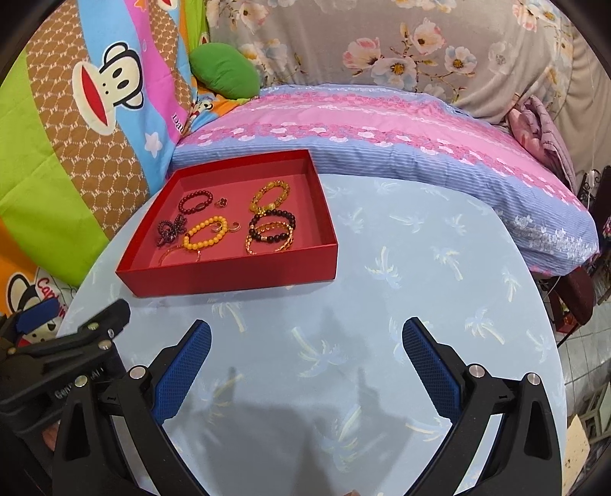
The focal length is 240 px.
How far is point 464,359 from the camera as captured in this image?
0.17 m

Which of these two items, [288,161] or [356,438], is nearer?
[356,438]

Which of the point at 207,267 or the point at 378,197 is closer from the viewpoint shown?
the point at 207,267

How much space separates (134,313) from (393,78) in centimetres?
125.8

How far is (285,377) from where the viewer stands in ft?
0.58

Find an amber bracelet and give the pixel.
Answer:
[269, 195]

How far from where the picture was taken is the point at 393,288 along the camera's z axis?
23.1 cm

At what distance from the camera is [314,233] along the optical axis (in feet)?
0.95

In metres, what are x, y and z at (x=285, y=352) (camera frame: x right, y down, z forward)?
(-0.019, 0.083, 0.193)

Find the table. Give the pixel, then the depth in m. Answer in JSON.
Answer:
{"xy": [420, 267], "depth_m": 0.248}

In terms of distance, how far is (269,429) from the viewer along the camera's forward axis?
0.15 m

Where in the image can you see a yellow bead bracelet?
(204, 233)

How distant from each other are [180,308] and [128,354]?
8.4 cm

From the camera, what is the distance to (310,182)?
1.187 ft

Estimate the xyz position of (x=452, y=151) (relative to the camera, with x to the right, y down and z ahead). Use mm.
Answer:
(337, -243, 431)

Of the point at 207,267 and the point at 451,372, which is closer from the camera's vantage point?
the point at 451,372

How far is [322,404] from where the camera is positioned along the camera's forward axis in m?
0.16

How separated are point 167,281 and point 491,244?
41.9cm

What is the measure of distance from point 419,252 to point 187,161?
19.80 inches

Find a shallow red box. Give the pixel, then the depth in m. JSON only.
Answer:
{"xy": [228, 273], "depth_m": 0.215}

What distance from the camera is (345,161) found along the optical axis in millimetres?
416
